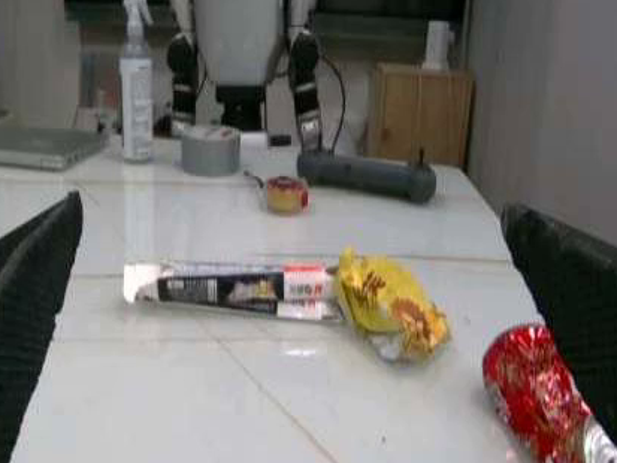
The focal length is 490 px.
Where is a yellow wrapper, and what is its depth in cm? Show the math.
Position in the image: (387, 303)
Opposite edges: (359, 327), (415, 277)
Size in the image = sqrt((415 - 359)^2 + (327 - 277)^2) = 75 px
True size ≈ 6.2 cm
Distance from the camera = focal length * true size / size in the image = 490 * 6.2 / 75 = 40.5 cm
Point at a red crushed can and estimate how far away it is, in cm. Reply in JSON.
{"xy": [528, 378], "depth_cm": 33.1}
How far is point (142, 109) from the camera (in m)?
0.832
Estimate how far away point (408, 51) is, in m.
2.378
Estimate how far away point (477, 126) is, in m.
2.032
